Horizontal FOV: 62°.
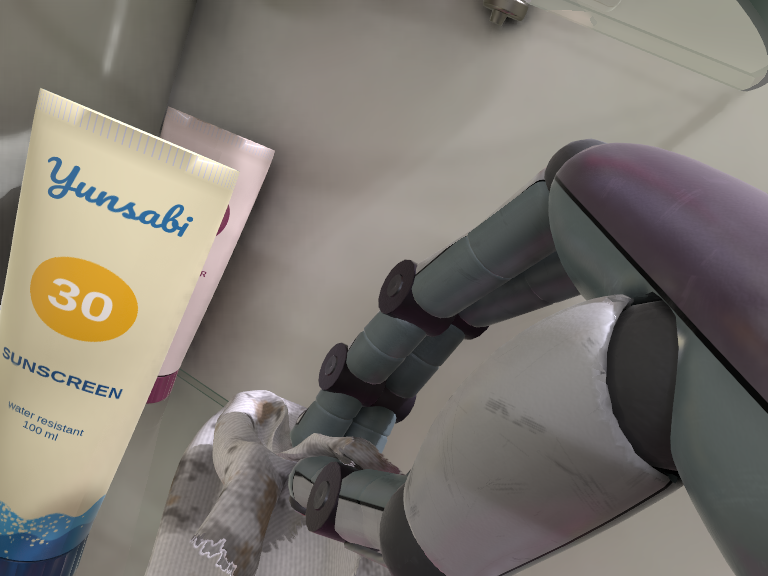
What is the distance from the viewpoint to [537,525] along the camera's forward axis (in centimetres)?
9.0

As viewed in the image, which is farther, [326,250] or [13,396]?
[326,250]

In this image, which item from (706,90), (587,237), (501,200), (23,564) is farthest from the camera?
(501,200)

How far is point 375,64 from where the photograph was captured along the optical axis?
27.0cm

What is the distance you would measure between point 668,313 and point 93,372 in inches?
5.87

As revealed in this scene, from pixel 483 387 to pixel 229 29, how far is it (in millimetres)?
255

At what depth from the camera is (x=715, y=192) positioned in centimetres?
9.0

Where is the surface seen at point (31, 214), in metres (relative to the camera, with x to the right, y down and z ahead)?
(-0.091, -0.019, 0.165)

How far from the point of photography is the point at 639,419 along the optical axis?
0.079m

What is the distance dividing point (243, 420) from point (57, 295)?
0.210 feet

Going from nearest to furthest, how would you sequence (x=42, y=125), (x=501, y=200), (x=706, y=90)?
(x=42, y=125) → (x=706, y=90) → (x=501, y=200)

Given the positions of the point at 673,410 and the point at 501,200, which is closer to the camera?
the point at 673,410

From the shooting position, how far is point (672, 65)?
0.229 meters

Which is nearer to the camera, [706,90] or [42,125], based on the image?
[42,125]

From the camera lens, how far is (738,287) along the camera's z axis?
0.073 metres

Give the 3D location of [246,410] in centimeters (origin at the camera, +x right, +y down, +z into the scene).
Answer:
(-4.3, 3.9, 20.2)

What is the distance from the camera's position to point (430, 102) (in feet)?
0.868

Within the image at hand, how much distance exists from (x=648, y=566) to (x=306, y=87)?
0.251m

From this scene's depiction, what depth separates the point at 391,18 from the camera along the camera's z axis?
10.40 inches

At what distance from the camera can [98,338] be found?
171mm

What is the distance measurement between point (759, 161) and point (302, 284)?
193mm

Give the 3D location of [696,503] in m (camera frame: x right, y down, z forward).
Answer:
(0.035, 0.024, 0.071)

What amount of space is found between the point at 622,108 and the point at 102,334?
194 mm
